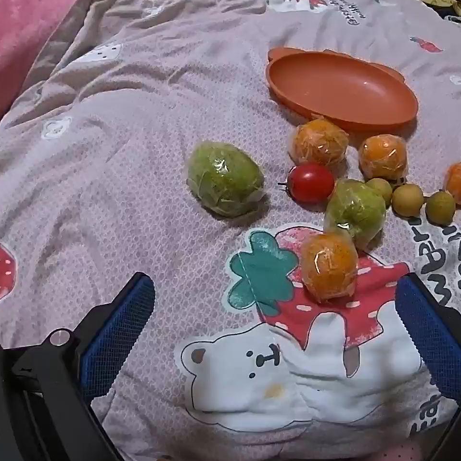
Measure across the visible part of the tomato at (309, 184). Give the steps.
Real span ≈ 3.1 cm
Endpoints: (308, 205), (312, 162)
Span in the image = √((312 − 308)² + (205 − 162)²) = 43 px
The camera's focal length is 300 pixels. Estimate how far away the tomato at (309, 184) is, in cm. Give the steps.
Distance from the camera = focal length × real span / span in the image = 300 × 3.1 / 43 = 21.6 cm
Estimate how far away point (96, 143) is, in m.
0.213
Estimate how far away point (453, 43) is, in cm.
48.1
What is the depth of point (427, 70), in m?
0.353
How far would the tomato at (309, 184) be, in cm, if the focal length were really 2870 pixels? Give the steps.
Distance from the camera = focal length × real span / span in the image = 2870 × 3.1 / 43 = 206.9 cm
